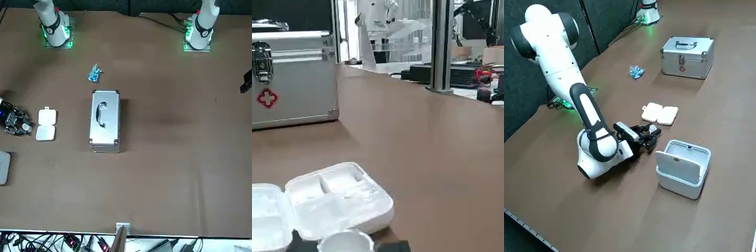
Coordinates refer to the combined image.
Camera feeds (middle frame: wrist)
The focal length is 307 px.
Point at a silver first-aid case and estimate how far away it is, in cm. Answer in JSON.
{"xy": [257, 78], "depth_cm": 49.7}
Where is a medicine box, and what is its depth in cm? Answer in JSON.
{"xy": [280, 216], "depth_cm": 24.6}
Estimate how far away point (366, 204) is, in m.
0.24
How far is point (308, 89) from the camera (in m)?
0.53
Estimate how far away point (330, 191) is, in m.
0.28
